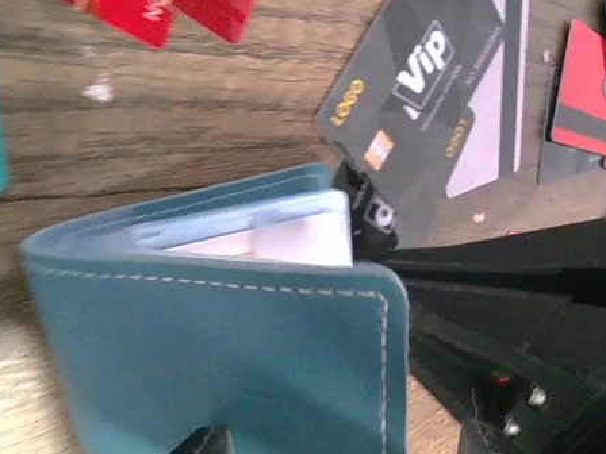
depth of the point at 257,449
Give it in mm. 92mm
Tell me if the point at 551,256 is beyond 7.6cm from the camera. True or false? true
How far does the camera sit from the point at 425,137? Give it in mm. 185mm
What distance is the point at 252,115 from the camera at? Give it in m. 0.140m
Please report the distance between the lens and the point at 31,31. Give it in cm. 10.6cm
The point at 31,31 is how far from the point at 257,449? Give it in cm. 8.8cm
